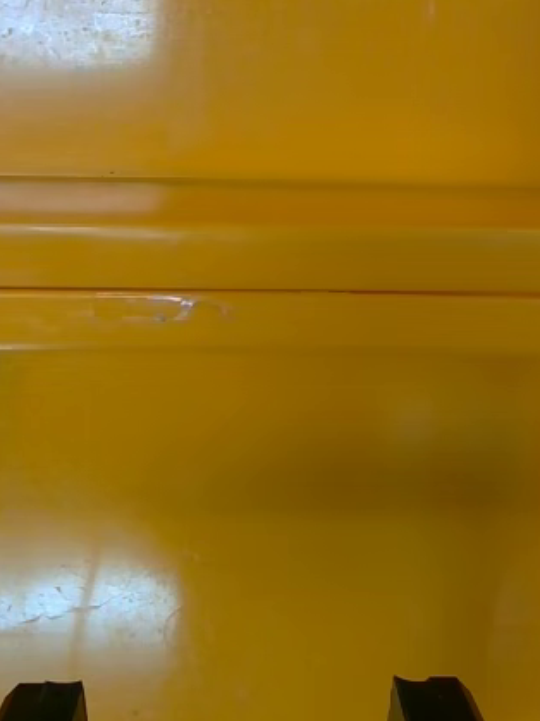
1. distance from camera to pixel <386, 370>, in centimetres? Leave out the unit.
23.5
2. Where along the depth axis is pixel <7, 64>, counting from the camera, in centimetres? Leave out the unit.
19.5
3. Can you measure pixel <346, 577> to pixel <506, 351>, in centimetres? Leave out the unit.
13.0
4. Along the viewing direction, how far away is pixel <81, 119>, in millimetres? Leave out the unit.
202
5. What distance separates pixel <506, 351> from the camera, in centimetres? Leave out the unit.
16.7
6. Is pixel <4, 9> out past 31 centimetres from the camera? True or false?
false
